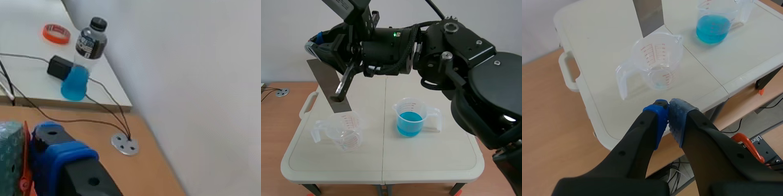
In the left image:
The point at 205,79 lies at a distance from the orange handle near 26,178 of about 79.6 centimetres.
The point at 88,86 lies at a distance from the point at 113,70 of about 15.4 centimetres.
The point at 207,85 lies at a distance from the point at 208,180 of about 20.7 centimetres.
